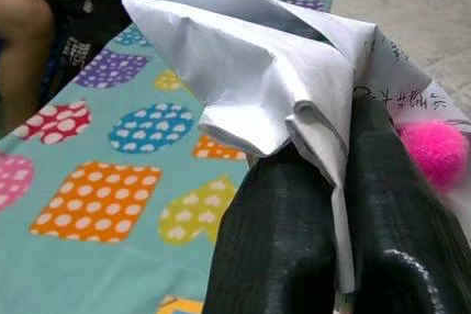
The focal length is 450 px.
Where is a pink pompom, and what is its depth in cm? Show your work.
Position in the image: (436, 152)
Endpoints: (421, 122), (461, 179)
Size in the image = sqrt((461 - 421)^2 + (179 - 122)^2) = 70 px
True size ≈ 1.6 cm
Distance from the camera = focal length * true size / size in the image = 450 * 1.6 / 70 = 10.3 cm
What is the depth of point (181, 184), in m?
0.602
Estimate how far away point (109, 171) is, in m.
0.628
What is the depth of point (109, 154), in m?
0.661
